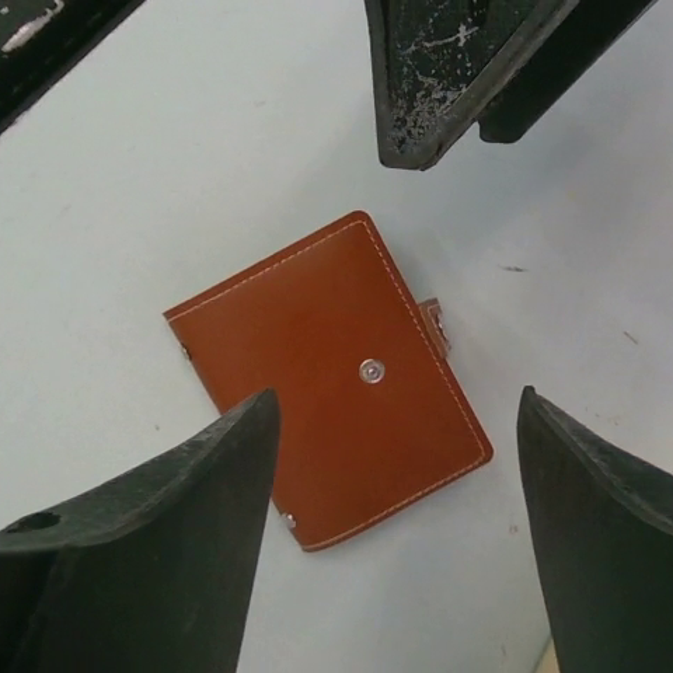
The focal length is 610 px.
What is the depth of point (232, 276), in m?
0.202
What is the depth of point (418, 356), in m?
0.217
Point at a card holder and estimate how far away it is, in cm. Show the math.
Position in the image: (311, 328)
Edge pixels: (271, 256), (408, 504)
Apparent span = √((408 - 271)² + (504 - 256)²) = 283 px
Actual span ≈ 10.2 cm
Distance from the camera = focal length × actual span / apparent span = 610 × 10.2 / 283 = 22.0 cm
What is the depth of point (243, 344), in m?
0.206
